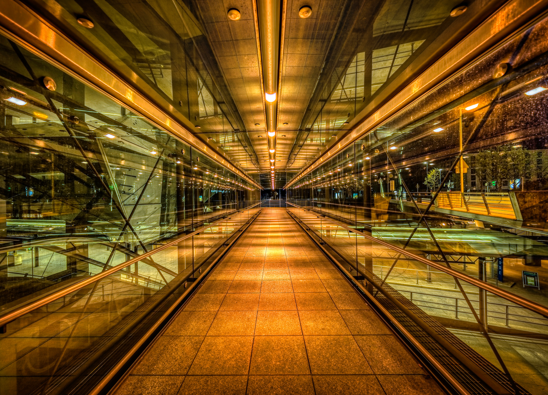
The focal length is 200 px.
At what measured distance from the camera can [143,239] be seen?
7984mm

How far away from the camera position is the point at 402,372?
1442mm

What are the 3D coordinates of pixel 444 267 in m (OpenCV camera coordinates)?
(1.06, 0.44, 1.27)

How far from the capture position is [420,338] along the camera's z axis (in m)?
1.73

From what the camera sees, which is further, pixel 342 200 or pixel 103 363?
pixel 342 200

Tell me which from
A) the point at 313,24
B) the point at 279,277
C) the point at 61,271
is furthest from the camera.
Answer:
the point at 61,271

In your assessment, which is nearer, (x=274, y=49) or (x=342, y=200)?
(x=274, y=49)

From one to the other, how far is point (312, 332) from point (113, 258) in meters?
7.56

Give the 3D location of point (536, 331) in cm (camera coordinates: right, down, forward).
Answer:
(829, 422, 647)

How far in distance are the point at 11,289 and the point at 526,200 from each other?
13035 mm

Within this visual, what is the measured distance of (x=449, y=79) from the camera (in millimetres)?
1572

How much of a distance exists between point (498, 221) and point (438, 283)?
4.22 m

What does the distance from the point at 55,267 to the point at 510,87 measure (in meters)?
12.1

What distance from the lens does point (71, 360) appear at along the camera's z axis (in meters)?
2.02

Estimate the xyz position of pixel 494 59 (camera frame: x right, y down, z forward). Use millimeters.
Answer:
(2592, -1625, 2406)

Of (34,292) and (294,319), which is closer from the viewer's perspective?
(294,319)

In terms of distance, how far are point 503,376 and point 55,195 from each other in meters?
9.54

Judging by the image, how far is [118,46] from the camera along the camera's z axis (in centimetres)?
195

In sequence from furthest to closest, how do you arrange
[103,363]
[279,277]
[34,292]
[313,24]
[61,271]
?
[61,271], [34,292], [279,277], [313,24], [103,363]

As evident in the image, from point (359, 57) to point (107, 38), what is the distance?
2.62m

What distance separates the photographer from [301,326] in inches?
77.0

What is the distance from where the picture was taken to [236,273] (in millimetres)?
3332

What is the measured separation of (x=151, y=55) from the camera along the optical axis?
2213mm
